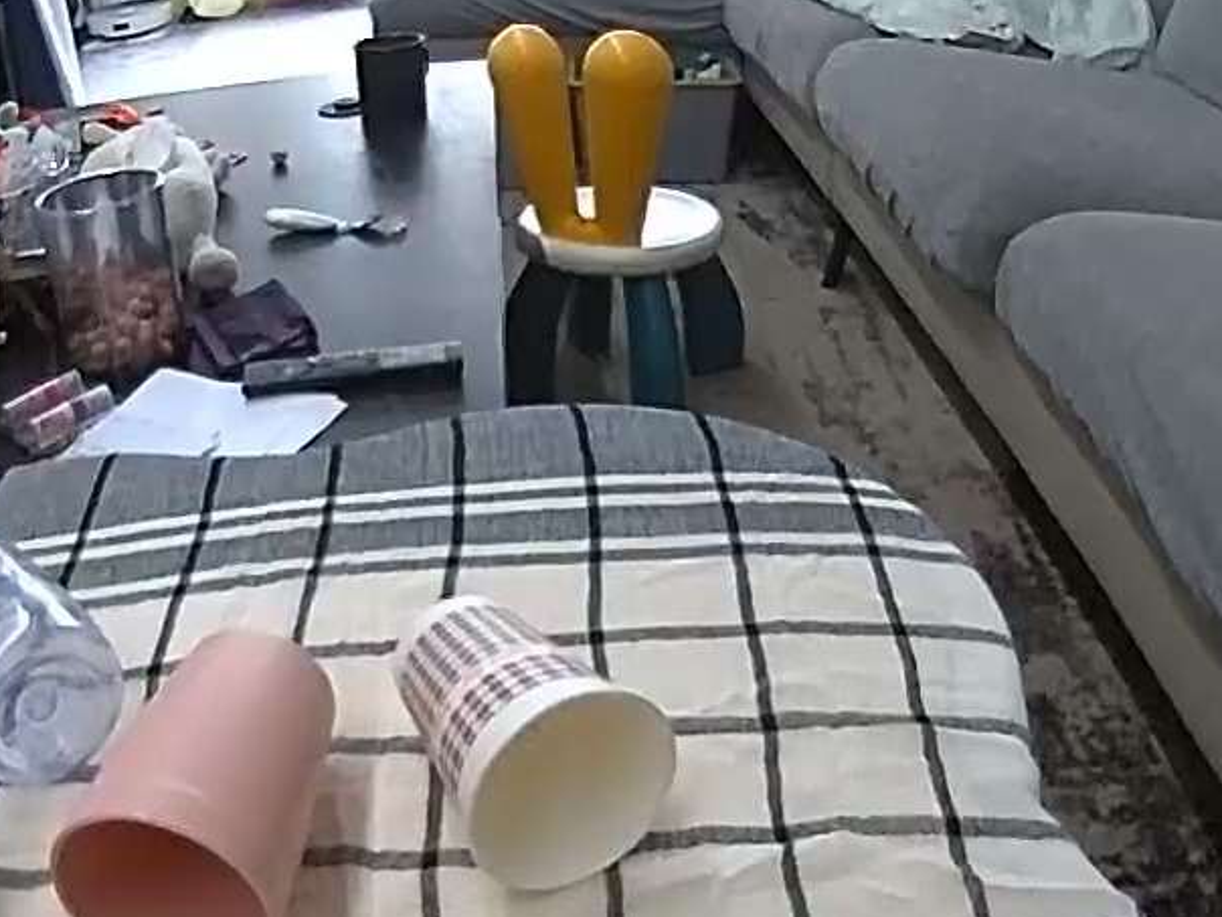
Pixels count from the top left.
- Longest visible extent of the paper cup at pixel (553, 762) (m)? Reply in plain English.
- Around 0.100 m long.
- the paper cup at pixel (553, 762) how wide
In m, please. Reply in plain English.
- Somewhere near 0.061 m.
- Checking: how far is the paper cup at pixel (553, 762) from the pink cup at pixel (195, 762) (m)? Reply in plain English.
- It comes to 0.107 m.
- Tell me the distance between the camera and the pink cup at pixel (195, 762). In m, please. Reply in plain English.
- Around 0.357 m.
